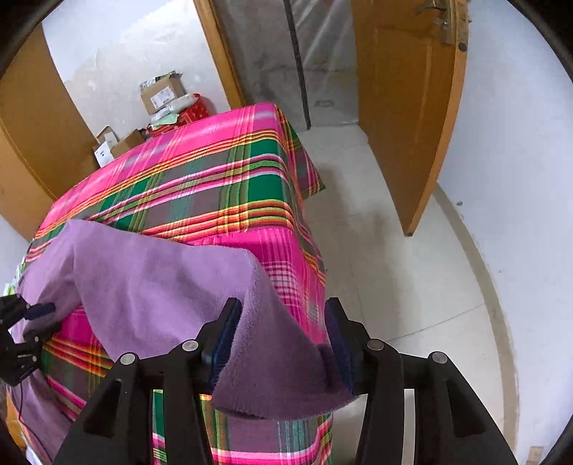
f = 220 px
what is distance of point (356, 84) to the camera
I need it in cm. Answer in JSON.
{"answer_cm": 122.3}
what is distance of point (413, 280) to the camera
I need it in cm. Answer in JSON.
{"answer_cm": 81.2}
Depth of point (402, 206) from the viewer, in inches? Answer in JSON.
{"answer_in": 36.3}
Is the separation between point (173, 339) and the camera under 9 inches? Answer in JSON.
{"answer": true}
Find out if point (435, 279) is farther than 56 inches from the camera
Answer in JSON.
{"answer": false}
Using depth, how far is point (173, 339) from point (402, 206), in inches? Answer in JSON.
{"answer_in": 40.9}
